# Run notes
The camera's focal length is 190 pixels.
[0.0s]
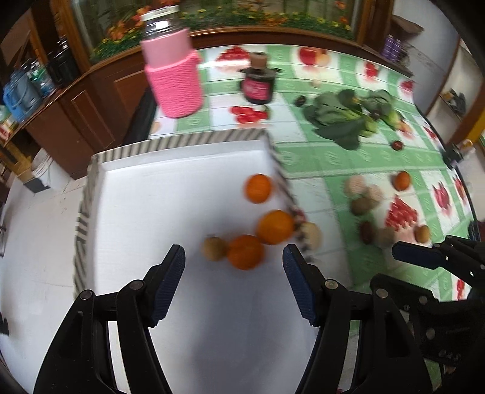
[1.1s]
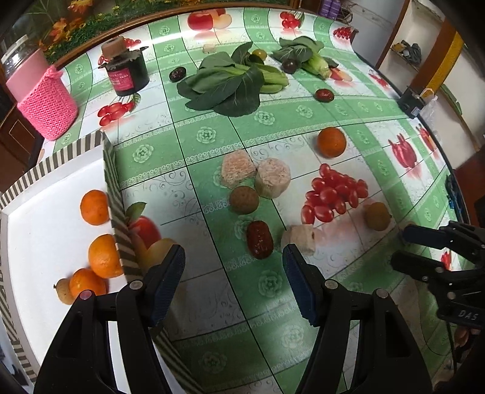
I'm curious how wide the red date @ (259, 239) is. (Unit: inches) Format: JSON {"answer_in": 0.7}
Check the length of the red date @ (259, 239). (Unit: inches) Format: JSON {"answer_in": 1.1}
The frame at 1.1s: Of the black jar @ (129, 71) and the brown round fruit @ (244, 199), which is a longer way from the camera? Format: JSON {"answer": "black jar"}
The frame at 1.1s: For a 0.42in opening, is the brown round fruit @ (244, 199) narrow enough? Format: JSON {"answer": false}
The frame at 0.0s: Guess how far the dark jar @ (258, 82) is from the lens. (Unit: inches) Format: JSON {"answer_in": 9.9}
